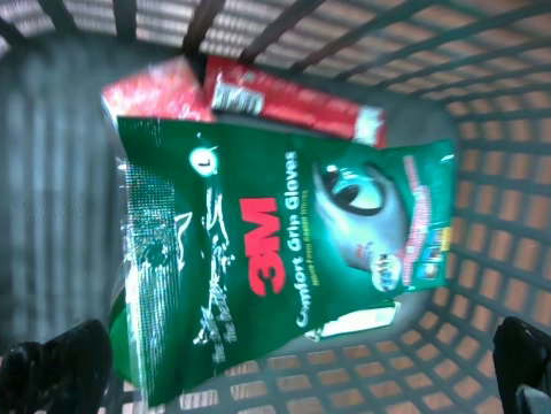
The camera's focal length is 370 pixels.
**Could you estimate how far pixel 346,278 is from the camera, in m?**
0.27

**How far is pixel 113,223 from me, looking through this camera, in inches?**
10

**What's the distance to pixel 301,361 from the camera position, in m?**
0.31

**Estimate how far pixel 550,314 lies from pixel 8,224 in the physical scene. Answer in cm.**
37

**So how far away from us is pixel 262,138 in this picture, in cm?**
23

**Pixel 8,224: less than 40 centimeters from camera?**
Yes.

